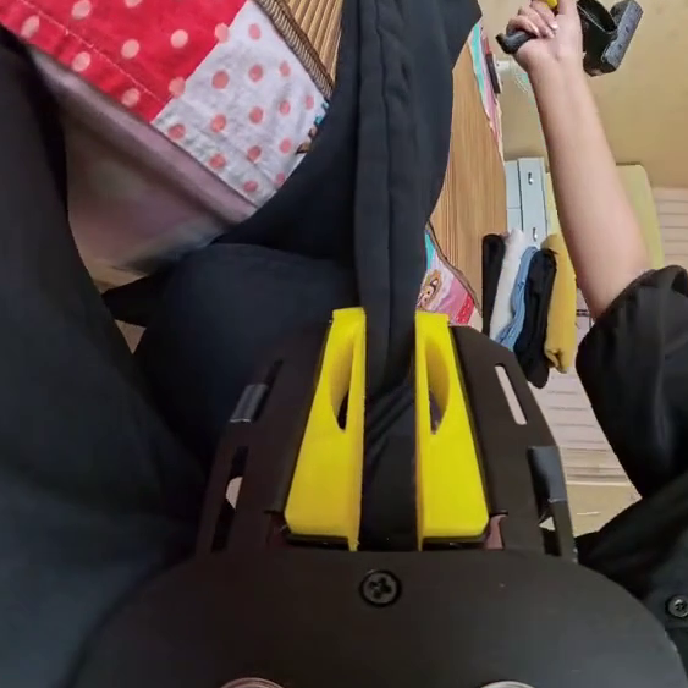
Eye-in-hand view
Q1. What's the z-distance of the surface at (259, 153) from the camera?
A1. 20.2 centimeters.

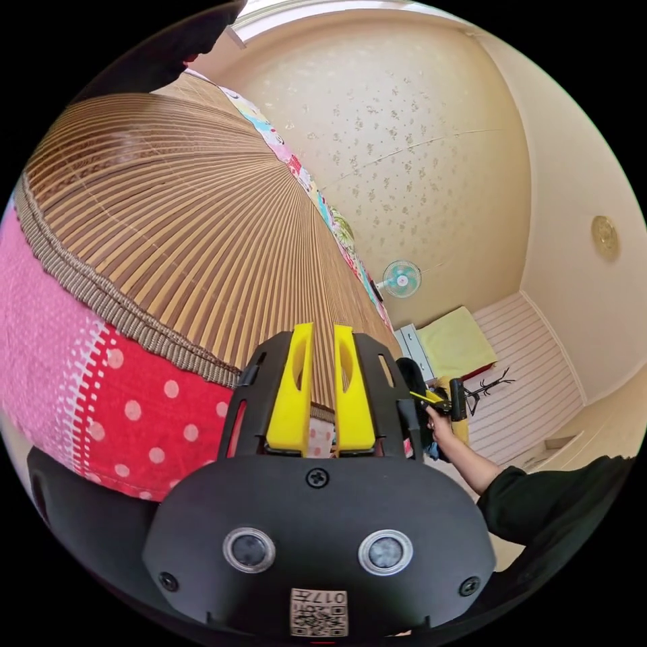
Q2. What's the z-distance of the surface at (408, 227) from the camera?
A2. 166.1 centimeters.

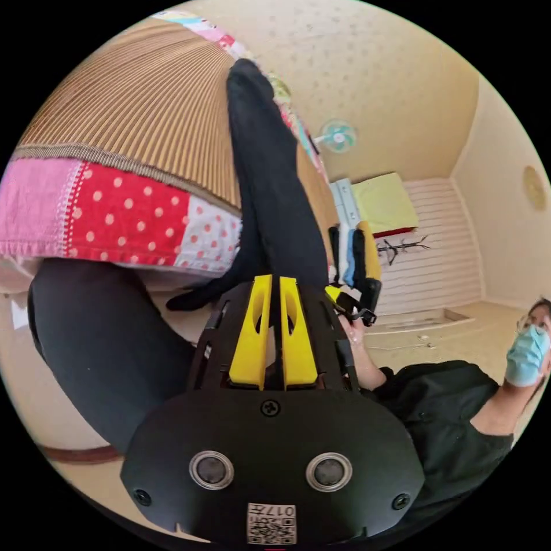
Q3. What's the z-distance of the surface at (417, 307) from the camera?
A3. 209.7 centimeters.

